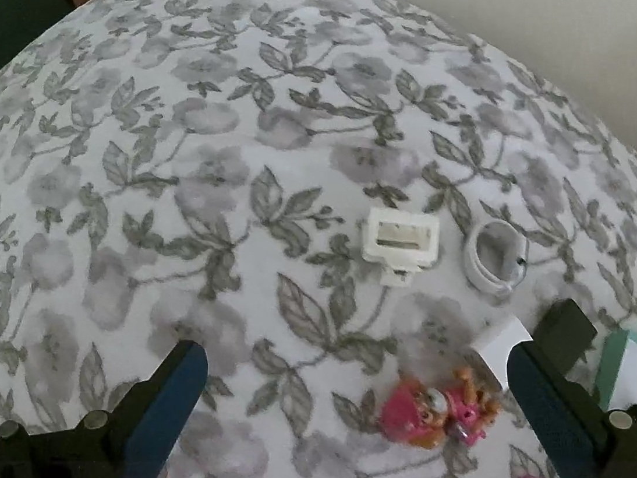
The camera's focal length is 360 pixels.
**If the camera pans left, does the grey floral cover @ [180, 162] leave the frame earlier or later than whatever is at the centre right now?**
later

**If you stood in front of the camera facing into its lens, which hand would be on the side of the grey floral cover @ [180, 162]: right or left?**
right

